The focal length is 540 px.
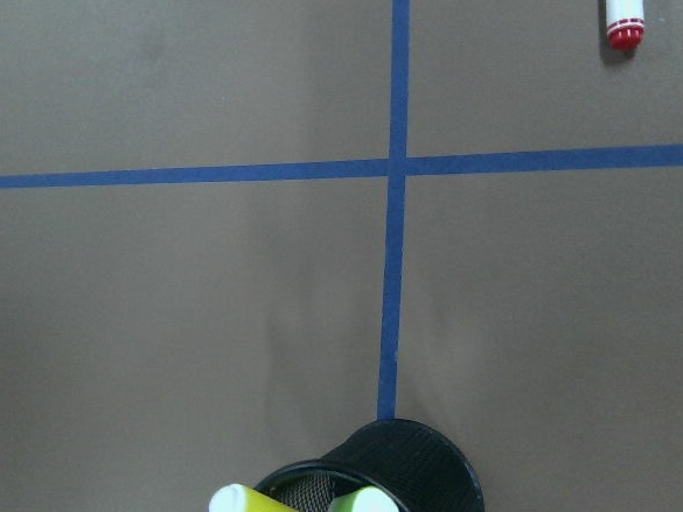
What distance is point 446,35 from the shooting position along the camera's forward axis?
0.292 meters

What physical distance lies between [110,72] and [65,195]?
0.095 meters

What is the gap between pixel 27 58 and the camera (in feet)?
1.388

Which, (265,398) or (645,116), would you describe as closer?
(645,116)

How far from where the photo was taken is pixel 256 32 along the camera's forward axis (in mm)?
340

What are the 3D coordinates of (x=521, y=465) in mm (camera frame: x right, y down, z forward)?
(87, 102, 262)

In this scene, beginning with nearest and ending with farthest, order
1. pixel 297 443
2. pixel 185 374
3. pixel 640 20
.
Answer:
pixel 640 20
pixel 297 443
pixel 185 374

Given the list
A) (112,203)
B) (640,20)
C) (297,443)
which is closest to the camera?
(640,20)

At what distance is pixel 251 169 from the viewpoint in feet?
1.094

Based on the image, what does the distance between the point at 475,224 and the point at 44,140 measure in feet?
1.085

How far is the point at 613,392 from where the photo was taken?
249mm

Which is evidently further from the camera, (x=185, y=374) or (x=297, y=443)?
(x=185, y=374)

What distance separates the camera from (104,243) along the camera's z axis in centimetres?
37.6

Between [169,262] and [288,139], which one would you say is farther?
[169,262]

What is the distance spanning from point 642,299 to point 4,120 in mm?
466

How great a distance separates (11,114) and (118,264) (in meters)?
0.171

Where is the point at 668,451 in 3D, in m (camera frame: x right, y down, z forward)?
(0.145, 0.087, 0.240)

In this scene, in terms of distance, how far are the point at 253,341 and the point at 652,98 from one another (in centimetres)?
24.4

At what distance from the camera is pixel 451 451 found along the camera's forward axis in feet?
0.890

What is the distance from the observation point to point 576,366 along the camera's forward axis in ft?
0.841

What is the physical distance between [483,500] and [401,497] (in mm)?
73

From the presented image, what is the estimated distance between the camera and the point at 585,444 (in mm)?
252

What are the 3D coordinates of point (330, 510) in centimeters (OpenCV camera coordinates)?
(-0.4, 10.8, 23.0)
